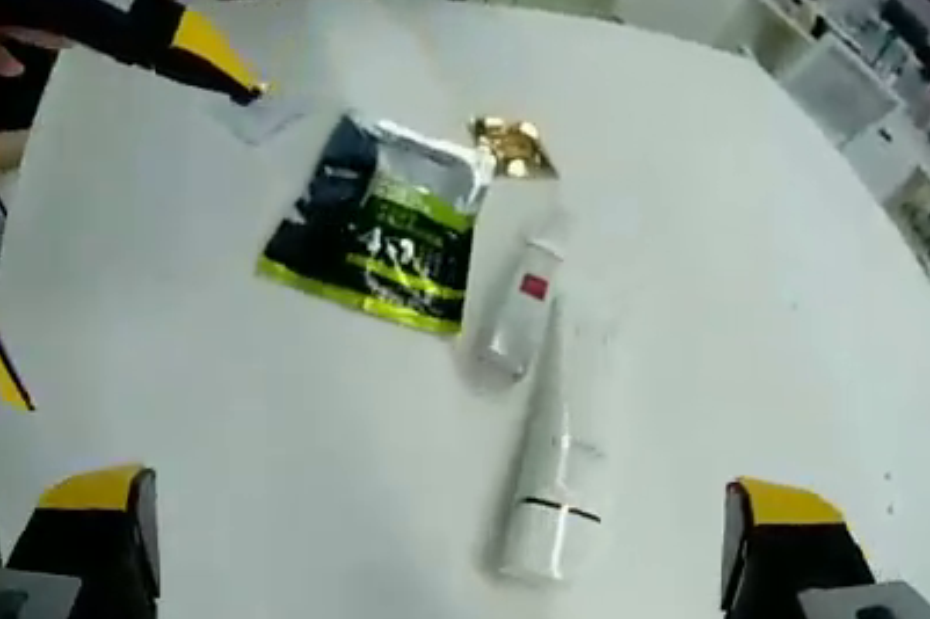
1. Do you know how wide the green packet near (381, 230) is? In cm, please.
About 11.3 centimetres, judging by the image.
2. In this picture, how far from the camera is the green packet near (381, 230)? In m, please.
Depth: 0.295 metres.
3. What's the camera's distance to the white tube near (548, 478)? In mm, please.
Its depth is about 205 millimetres.
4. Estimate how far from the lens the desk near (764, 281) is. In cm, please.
Approximately 38.5 centimetres.
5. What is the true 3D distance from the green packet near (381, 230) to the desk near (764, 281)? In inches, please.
Straight line: 13.6 inches.
